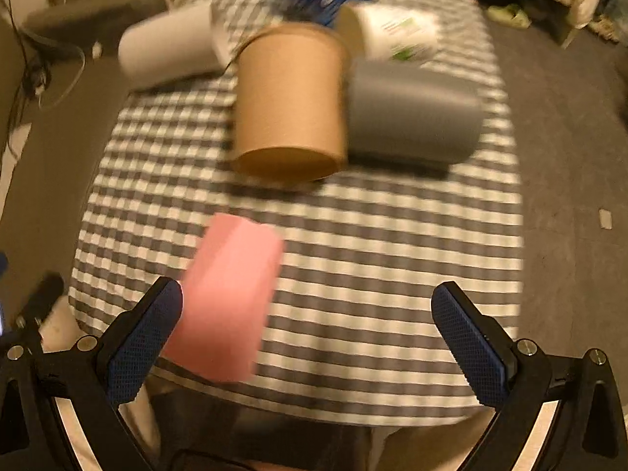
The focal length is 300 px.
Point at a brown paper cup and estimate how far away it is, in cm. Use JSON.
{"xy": [294, 111], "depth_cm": 17.0}
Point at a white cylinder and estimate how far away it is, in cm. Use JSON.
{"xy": [168, 47], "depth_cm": 22.3}
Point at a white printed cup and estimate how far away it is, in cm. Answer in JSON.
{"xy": [391, 33], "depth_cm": 20.8}
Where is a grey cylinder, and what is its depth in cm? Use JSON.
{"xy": [411, 116], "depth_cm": 17.9}
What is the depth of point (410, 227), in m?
0.215
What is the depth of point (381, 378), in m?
0.180
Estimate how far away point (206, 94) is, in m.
0.266
